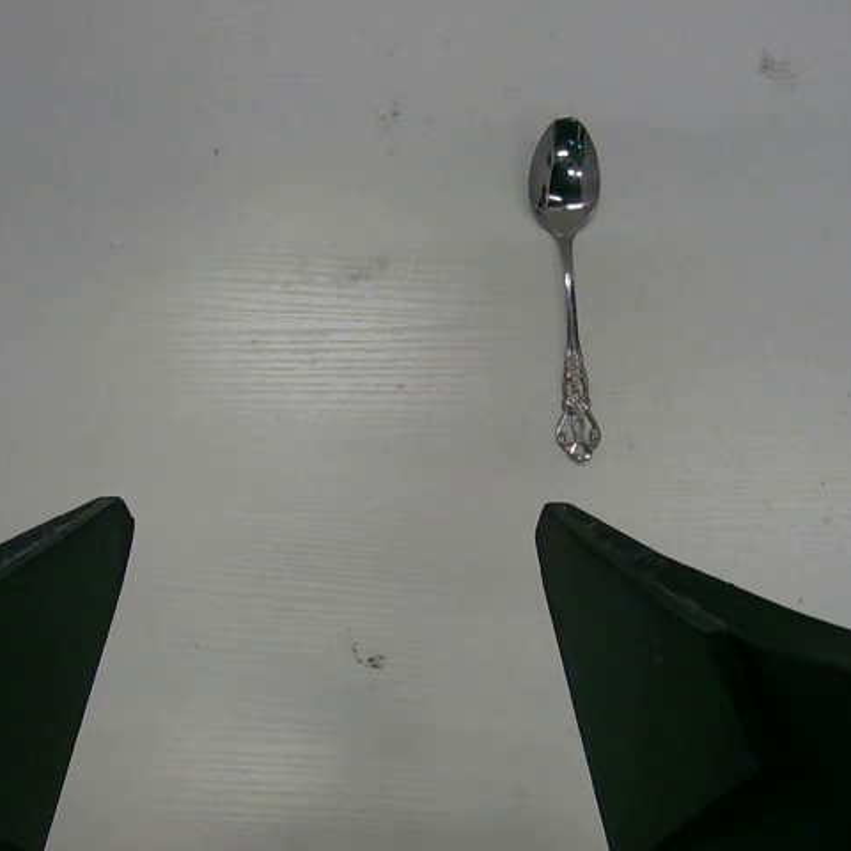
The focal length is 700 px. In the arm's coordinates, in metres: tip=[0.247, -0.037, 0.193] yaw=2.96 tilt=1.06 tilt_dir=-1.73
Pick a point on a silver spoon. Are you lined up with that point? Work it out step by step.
Silver spoon: pixel (564, 167)
Going straight down, the gripper lands at: (364, 539)
Error right in the picture: about 0.095 m
Error up in the picture: about 0.171 m
Picture right, in the arm's axes = (cos(yaw), sin(yaw)) = (cos(2.96), sin(2.96)) = (-0.984, 0.181)
Picture up, in the arm's axes = (-sin(yaw), cos(yaw)) = (-0.181, -0.984)
Move = error right * picture right + error up * picture up = 0.095 * (-0.984, 0.181) + 0.171 * (-0.181, -0.984) = (-0.124, -0.151) m
Target = tip + move = (0.247, -0.037) + (-0.124, -0.151) = (0.123, -0.188) m
Distance to move = sqrt((-0.124)^2 + (-0.151)^2) = 0.195 m
Lined up (within 0.02 m)? 0.195 >= 0.02, so no
